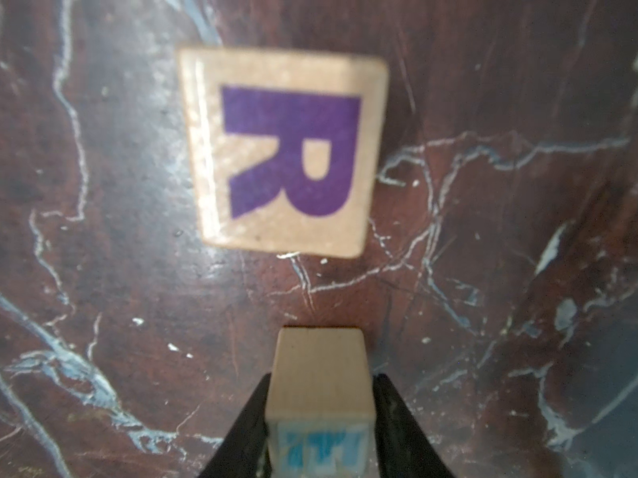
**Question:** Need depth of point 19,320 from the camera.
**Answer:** about 3.8 inches

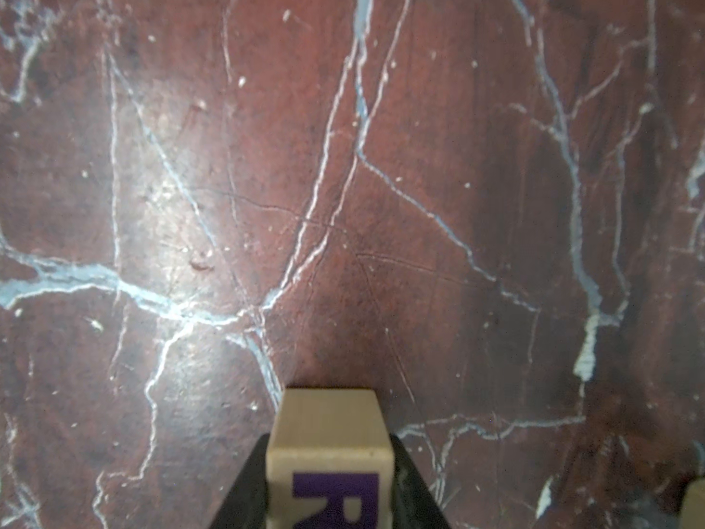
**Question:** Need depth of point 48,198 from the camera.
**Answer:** about 3.3 inches

